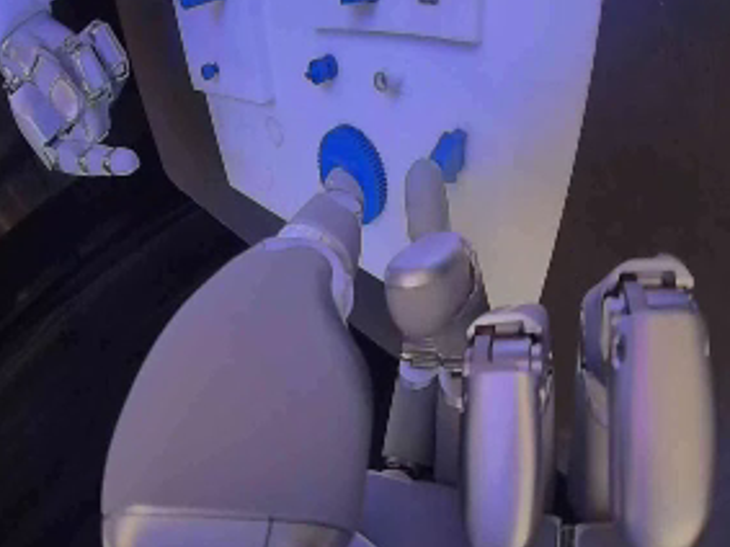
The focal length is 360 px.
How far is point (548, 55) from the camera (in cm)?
13.1
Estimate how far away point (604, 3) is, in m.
0.106
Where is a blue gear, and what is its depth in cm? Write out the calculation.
Location: (344, 145)
Edge pixels: (323, 138), (385, 200)
Size in pixels = sqrt((385 - 323)^2 + (200 - 138)^2) = 88 px
Actual size: about 5.7 cm
Depth = focal length * actual size / size in pixels = 360 * 5.7 / 88 = 23.3 cm
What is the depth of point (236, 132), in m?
0.360
